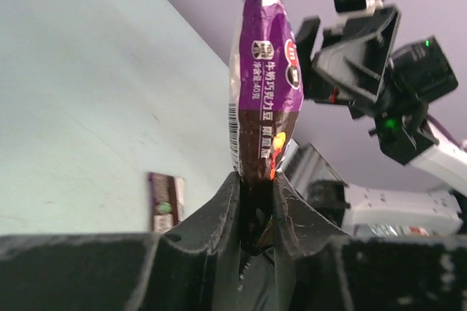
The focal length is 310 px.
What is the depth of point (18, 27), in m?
0.480
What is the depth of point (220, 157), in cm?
62.9
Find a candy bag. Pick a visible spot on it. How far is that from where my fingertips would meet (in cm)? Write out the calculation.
Where the fingertips would meet: at (257, 177), depth ≈ 14.9 cm
Candy bag: at (266, 86), depth ≈ 11.9 cm
Ahead = object depth − fingertip depth = 11.9 − 14.9 = -3.0 cm
Right of the fingertips ≈ 0.4 cm
Down from the fingertips ≈ -3.9 cm
Straight-line distance = √(ahead² + right² + down²) = √((-3.0)² + 0.4² + (-3.9)²) = 4.9 cm
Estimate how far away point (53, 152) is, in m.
0.418
